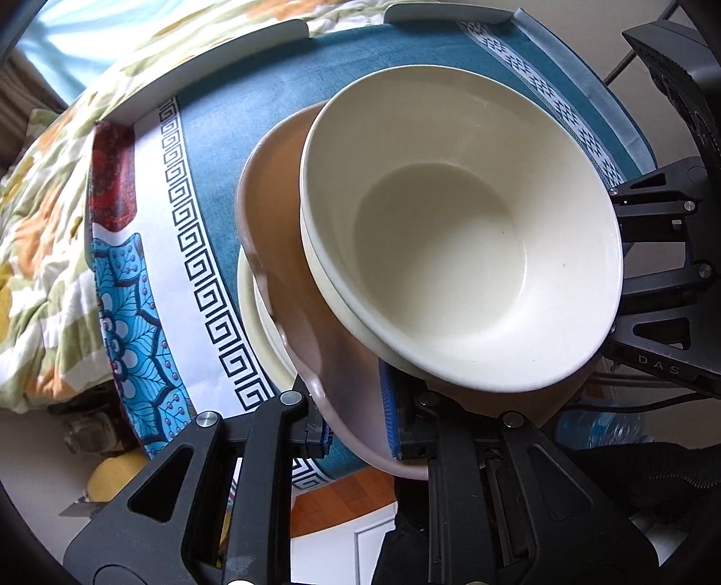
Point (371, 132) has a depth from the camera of 10.3 centimeters.
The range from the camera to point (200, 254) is 17.6 centimeters.
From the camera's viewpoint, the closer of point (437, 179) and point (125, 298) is point (437, 179).
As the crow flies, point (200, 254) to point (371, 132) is 14.7 centimeters.
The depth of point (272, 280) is 8.1 centimeters.
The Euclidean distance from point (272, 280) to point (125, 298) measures 18.6 centimeters.
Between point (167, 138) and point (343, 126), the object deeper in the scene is point (167, 138).
